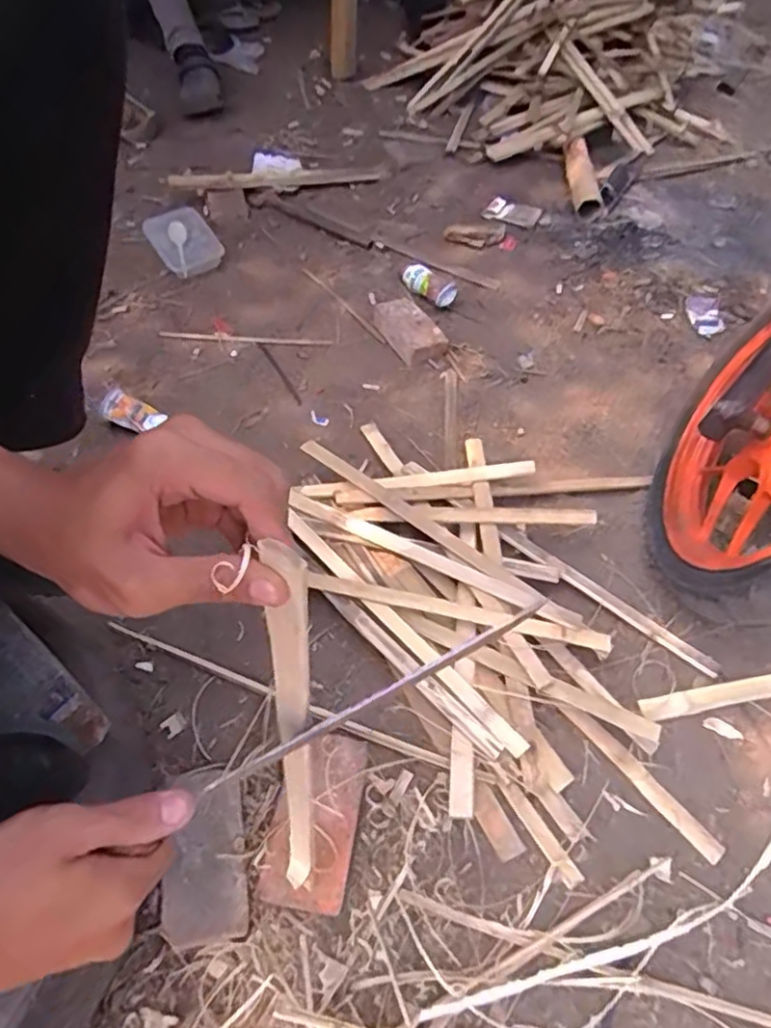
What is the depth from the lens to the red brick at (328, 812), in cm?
70.3
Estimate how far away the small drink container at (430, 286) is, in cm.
131.2
